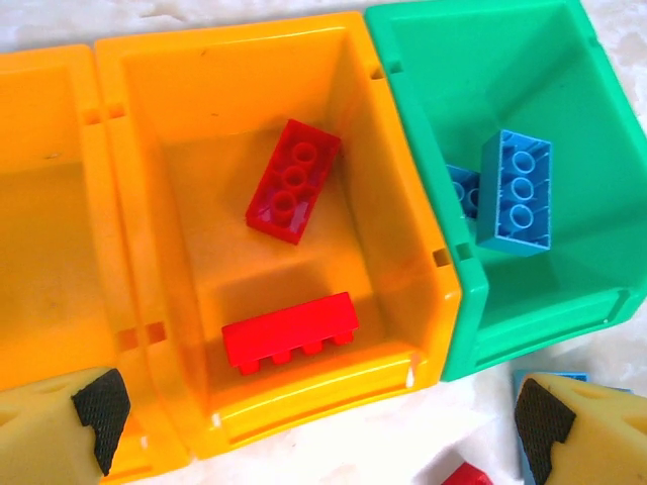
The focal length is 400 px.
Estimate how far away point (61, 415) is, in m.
0.072
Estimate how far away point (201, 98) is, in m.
0.202
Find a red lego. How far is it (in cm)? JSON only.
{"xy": [281, 206], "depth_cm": 22.4}
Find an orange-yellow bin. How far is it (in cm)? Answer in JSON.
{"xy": [200, 101], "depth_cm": 20.5}
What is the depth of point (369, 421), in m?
0.218
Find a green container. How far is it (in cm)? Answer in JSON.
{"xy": [477, 68], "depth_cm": 24.3}
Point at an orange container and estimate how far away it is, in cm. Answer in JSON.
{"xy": [68, 312], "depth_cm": 20.7}
